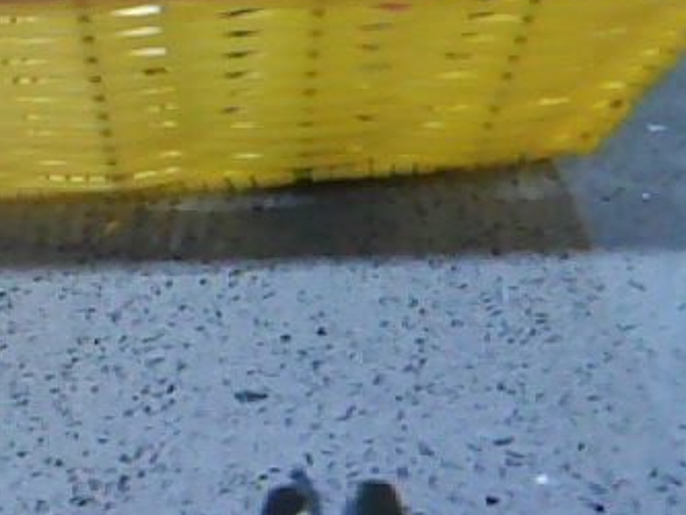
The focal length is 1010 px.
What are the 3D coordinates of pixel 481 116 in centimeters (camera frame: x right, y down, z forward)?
(3.2, -3.3, 23.8)

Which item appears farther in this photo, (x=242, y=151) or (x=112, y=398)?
(x=242, y=151)

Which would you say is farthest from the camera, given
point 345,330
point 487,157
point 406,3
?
point 487,157

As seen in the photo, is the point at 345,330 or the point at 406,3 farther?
the point at 345,330

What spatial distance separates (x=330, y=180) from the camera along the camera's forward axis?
26.7 centimetres

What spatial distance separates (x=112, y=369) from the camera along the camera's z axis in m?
0.212

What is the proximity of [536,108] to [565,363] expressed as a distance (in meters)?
0.062

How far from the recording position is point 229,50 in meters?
0.206

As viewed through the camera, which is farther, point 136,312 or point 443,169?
point 443,169

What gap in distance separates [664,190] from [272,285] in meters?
0.107

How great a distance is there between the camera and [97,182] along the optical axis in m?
0.246

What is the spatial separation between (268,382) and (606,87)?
10.3 cm

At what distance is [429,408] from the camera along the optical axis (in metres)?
0.203

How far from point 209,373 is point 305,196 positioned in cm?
6.9

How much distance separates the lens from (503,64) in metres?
0.220

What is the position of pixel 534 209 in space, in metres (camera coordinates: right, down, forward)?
(0.049, -0.012, 0.259)

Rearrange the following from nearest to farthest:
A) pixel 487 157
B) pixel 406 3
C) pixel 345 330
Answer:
1. pixel 406 3
2. pixel 345 330
3. pixel 487 157

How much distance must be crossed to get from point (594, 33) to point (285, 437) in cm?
10.5

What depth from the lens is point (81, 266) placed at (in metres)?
0.240

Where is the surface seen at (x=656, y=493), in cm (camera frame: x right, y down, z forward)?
(5.7, 4.3, 18.6)

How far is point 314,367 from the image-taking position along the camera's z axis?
213 millimetres

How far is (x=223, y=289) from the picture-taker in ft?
0.765

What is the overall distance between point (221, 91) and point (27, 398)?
3.00 inches
